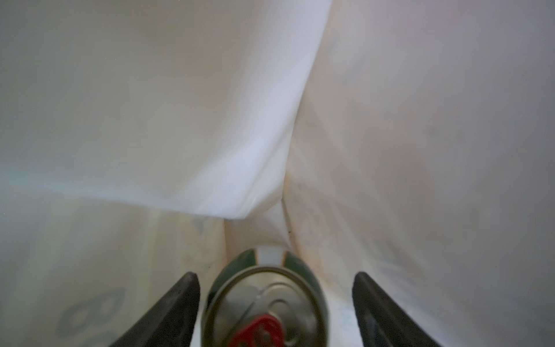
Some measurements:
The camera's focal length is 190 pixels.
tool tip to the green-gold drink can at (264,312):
0.011 m.
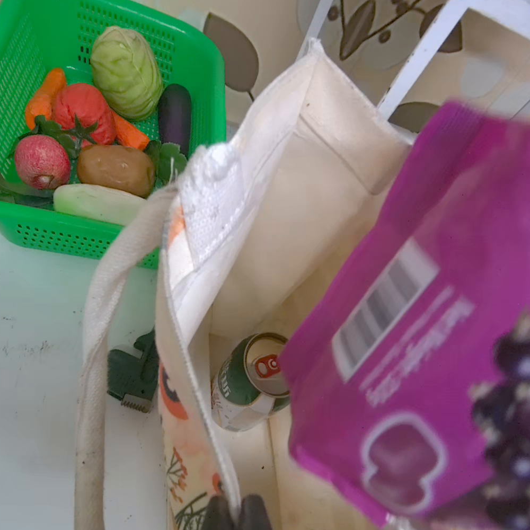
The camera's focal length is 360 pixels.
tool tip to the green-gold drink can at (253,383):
0.191 m.
